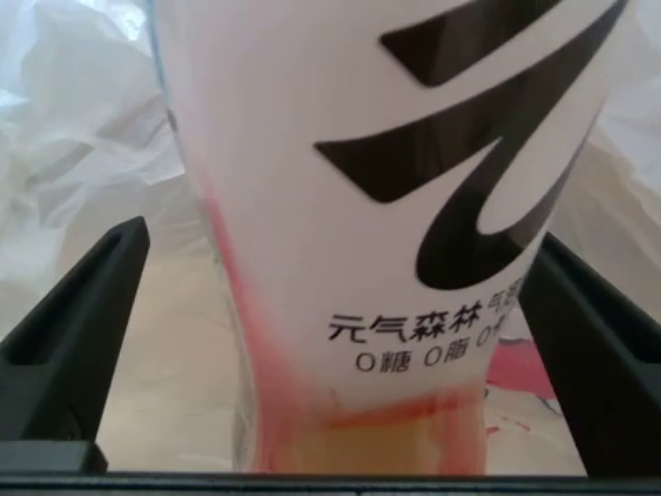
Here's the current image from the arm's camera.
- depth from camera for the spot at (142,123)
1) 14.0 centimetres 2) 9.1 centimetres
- 1
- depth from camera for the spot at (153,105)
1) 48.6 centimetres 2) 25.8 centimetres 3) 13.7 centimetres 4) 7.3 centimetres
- 3
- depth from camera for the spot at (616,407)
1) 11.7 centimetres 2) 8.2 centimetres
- 2
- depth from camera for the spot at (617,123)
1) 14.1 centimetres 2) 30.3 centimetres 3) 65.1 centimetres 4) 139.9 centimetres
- 1
